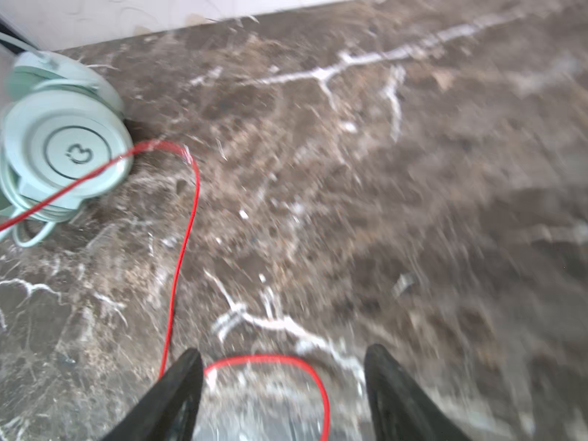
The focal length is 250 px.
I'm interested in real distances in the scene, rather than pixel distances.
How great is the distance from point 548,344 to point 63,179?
388mm

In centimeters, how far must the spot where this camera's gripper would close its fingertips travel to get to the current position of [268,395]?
9.9

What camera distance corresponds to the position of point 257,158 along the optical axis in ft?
0.772

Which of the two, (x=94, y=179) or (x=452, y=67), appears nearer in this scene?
(x=452, y=67)

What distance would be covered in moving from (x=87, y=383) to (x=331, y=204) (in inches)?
10.31

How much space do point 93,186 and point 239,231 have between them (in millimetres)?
175

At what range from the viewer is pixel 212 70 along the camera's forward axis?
29.6cm

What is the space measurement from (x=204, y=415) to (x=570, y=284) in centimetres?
24.2

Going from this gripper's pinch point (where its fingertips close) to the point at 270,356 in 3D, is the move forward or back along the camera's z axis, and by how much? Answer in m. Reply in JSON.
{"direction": "forward", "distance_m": 0.082}

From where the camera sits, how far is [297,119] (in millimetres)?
234

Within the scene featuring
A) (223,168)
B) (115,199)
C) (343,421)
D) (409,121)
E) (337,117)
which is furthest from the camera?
(115,199)

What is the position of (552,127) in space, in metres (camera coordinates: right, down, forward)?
(0.171, -0.058, 0.169)

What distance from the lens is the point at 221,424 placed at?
173 millimetres

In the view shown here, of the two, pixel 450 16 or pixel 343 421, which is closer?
pixel 343 421

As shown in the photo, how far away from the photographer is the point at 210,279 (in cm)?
21.0

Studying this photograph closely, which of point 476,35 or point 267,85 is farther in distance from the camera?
point 267,85

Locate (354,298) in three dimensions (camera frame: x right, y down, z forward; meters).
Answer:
(0.041, 0.050, 0.173)

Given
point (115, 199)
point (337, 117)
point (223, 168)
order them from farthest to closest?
point (115, 199)
point (223, 168)
point (337, 117)

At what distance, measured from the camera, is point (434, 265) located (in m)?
0.165

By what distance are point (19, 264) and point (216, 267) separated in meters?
0.291

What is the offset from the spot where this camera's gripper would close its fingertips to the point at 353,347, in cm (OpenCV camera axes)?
(4.3, 2.8, 6.9)

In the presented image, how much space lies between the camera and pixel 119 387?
20.4 centimetres

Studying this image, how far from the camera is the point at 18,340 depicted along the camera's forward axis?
0.258 m

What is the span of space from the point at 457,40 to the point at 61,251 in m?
0.451

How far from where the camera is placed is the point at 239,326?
0.625 feet

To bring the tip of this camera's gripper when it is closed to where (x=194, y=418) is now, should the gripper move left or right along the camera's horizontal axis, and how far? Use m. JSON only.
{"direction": "left", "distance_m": 0.030}

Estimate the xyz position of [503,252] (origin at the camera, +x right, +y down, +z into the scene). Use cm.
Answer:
(12.8, 1.8, 15.6)
